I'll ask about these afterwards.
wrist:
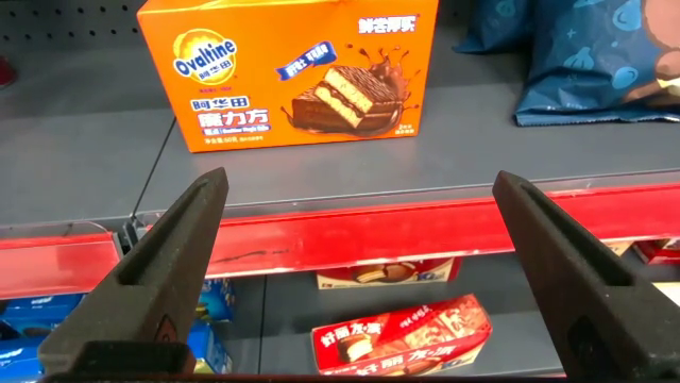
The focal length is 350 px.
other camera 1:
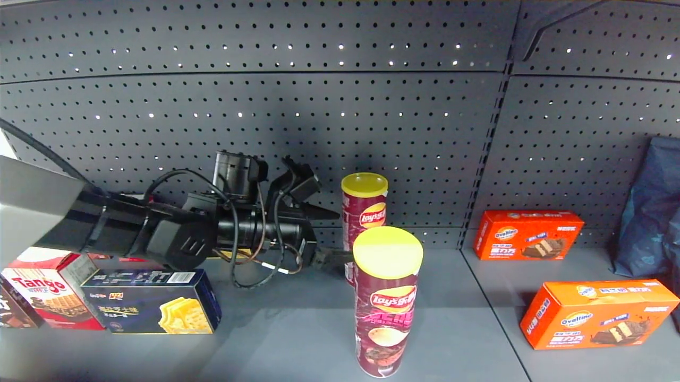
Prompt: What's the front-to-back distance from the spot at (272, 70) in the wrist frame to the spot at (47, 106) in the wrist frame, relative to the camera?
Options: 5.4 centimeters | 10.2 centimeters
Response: 10.2 centimeters

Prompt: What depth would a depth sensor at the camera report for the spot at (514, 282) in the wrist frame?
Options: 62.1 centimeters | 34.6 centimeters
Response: 62.1 centimeters

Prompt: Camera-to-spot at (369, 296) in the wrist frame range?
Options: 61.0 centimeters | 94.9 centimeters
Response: 61.0 centimeters

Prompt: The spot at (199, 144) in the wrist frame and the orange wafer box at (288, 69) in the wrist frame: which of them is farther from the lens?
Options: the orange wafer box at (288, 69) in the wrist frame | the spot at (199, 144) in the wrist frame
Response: the spot at (199, 144) in the wrist frame

